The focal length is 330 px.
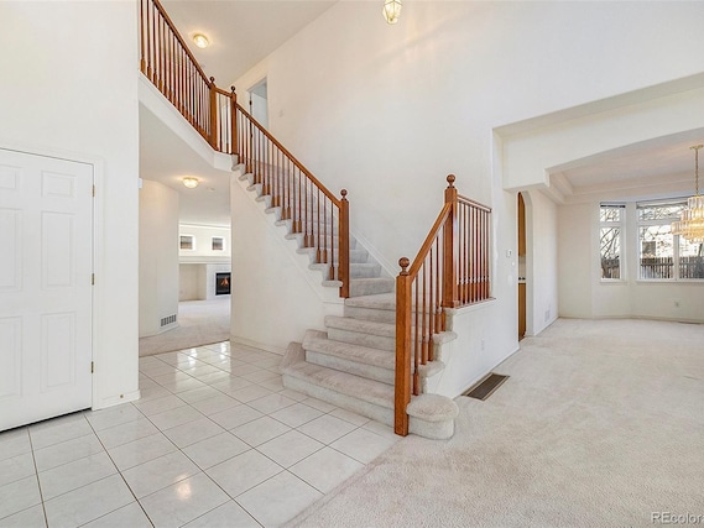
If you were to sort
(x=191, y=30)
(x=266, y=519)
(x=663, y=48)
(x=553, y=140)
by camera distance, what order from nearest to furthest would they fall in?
1. (x=266, y=519)
2. (x=663, y=48)
3. (x=553, y=140)
4. (x=191, y=30)

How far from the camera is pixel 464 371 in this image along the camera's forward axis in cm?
341

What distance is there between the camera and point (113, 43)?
283 centimetres

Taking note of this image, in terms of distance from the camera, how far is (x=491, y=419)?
2.75 meters

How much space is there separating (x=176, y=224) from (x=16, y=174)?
4.13m

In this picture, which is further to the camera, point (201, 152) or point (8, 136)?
point (201, 152)

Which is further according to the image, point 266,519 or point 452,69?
point 452,69

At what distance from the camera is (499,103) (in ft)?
12.6

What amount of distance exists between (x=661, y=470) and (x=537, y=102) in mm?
3341

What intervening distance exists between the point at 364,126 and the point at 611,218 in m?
7.00

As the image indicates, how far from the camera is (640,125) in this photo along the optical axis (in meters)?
3.43

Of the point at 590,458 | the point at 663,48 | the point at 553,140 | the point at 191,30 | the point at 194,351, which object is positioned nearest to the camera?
the point at 590,458

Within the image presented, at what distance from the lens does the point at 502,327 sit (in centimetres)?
436

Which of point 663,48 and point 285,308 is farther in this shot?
point 285,308

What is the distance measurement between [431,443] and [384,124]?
13.6 ft

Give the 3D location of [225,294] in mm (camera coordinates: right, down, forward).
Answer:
(-4950, 1207, 12517)

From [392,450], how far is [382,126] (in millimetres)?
4194

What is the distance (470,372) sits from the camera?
3547 mm

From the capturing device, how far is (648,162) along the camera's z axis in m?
5.78

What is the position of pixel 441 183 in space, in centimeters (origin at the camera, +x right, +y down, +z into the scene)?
(113, -103, 427)

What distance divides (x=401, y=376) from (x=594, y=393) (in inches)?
89.3

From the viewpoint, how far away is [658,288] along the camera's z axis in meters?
7.79

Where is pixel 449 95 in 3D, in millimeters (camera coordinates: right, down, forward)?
(1218, -2120, 4197)
